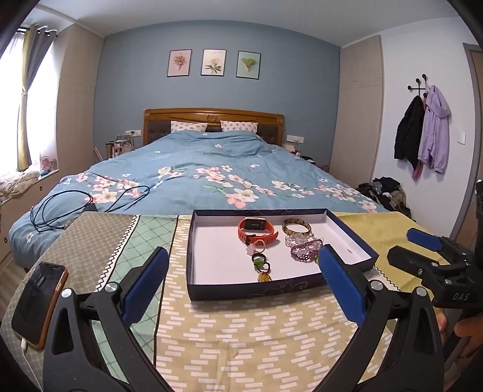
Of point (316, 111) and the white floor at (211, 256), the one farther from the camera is point (316, 111).
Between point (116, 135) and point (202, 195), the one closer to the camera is point (202, 195).
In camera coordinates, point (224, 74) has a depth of 2.0 meters.
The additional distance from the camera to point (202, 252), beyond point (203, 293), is 0.1 meters.
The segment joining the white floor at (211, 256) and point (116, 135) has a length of 2.7 meters.
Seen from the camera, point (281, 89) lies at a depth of 2.2 meters.
